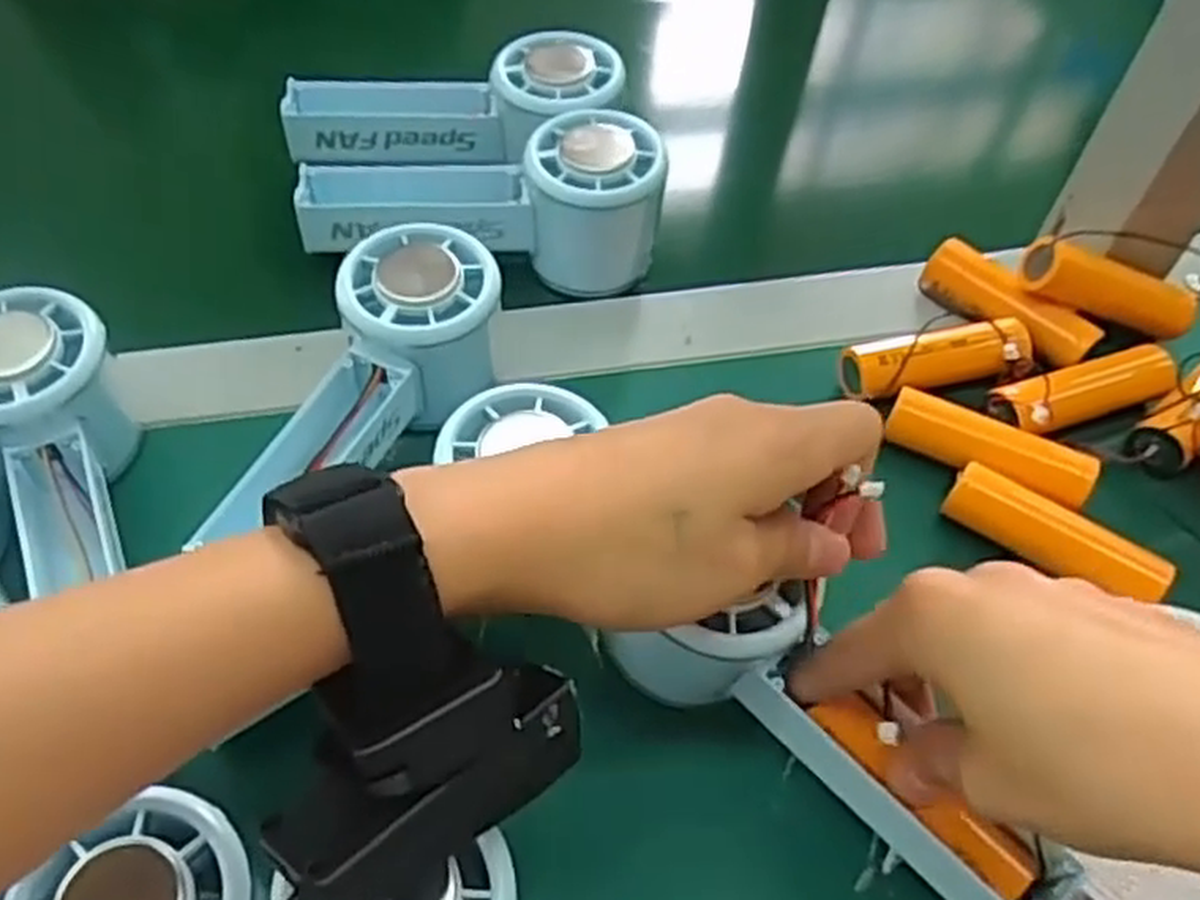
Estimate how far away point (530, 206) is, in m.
0.41
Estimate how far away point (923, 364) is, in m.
0.39
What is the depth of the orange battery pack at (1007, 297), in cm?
41.7
